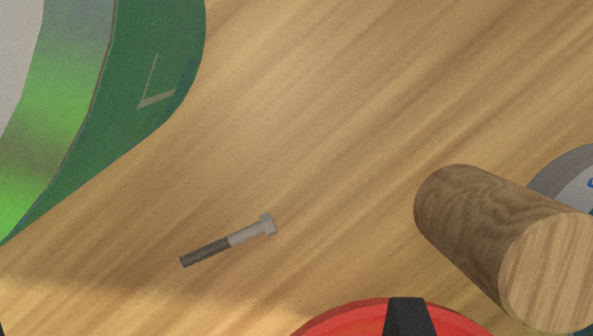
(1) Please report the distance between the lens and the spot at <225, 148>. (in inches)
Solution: About 5.9 in
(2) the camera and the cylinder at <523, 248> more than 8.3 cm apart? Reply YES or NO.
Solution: YES
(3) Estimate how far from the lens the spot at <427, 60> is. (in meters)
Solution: About 0.152 m
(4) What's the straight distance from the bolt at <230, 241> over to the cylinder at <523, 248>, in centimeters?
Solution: About 7.9 cm
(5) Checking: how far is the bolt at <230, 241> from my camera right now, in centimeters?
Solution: About 15.1 cm
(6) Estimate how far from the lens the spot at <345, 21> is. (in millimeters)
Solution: About 147 mm
